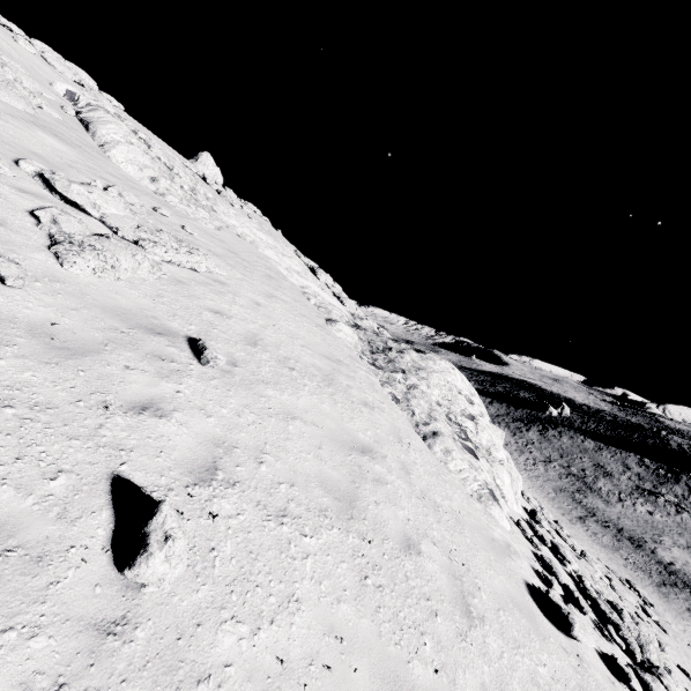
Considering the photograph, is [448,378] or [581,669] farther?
[448,378]

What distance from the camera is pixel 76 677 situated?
228 centimetres

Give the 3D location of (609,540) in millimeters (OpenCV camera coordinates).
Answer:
(24424, 18062, 34079)

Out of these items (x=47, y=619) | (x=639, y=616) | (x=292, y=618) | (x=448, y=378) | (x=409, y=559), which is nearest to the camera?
(x=47, y=619)

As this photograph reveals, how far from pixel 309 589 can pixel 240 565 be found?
2.64 ft

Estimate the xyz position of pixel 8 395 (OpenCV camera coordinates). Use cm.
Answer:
(-329, 50, 358)

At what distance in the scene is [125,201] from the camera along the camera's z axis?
393 inches

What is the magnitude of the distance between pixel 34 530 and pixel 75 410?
142cm

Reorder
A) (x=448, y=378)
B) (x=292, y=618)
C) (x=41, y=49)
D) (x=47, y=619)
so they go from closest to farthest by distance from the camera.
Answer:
(x=47, y=619) < (x=292, y=618) < (x=448, y=378) < (x=41, y=49)

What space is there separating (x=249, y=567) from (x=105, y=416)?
7.45ft

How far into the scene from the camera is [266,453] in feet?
17.4

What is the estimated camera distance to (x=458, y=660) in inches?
172

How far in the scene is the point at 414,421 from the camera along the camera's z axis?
37.4ft

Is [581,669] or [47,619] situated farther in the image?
[581,669]

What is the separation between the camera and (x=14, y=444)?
3.23m

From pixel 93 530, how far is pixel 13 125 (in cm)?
1210

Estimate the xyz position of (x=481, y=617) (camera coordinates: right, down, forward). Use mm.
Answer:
(2028, 4075, 5473)

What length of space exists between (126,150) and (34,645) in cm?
1631

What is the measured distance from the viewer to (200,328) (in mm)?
7246

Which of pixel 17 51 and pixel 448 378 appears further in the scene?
pixel 17 51

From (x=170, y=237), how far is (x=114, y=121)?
1029 centimetres

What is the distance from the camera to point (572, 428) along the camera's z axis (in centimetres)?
6615

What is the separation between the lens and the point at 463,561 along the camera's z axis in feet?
21.4
